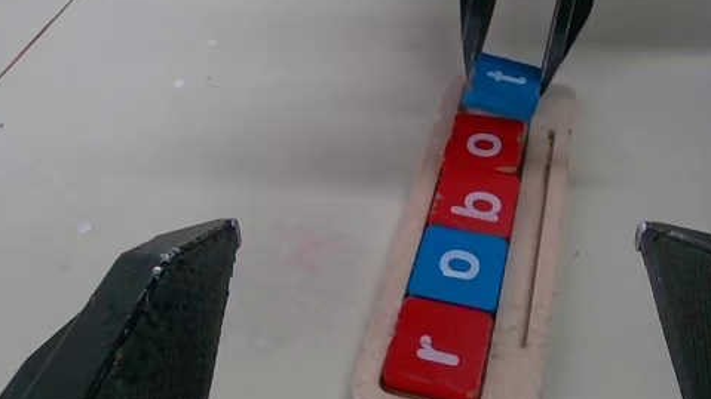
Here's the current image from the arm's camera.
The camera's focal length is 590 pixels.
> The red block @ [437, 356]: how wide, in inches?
~1.2in.
